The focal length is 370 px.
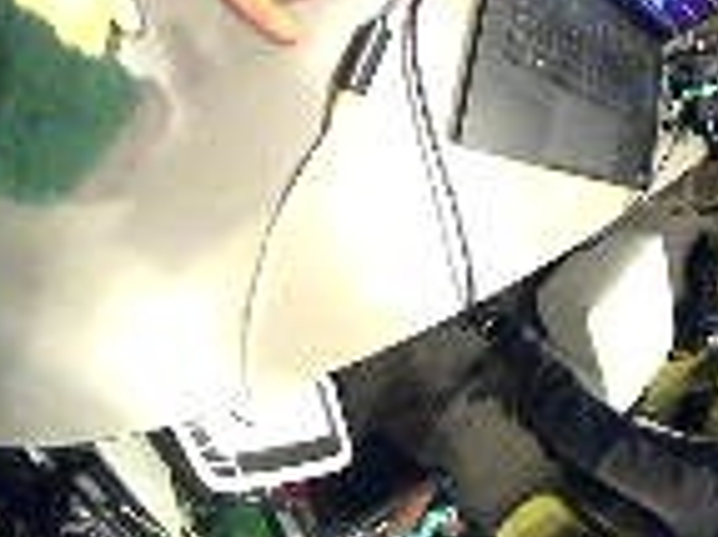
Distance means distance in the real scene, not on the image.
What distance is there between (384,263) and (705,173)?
136.0 centimetres

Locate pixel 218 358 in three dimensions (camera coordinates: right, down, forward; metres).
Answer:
(-0.111, 0.075, 0.310)

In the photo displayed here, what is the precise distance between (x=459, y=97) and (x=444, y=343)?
1.043m

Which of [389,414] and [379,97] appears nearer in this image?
[379,97]

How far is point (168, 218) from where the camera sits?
10.56 inches

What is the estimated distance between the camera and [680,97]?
41.6 cm

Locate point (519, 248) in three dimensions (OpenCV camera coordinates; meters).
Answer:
(0.170, -0.015, 0.387)

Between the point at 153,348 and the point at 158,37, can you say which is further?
the point at 153,348

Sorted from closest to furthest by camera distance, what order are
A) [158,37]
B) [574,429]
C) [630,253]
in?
[158,37]
[574,429]
[630,253]

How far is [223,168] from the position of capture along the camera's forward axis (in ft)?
0.887

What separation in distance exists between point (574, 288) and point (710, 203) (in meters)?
0.559

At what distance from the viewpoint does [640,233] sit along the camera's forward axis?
1.129 meters

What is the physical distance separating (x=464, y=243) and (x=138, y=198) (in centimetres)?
26.3

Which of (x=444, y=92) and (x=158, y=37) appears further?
(x=444, y=92)

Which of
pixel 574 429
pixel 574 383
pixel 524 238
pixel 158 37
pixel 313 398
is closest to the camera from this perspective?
pixel 158 37

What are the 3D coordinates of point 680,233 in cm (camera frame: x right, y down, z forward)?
(185.8, -5.8, 173.7)

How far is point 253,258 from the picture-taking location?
0.298 m

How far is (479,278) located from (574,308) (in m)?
0.891

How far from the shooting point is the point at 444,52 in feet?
0.966

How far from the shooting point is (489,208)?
14.11 inches

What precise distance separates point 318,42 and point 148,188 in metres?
0.167

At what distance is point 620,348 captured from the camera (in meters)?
1.114

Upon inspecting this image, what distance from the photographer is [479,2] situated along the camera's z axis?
0.287 metres
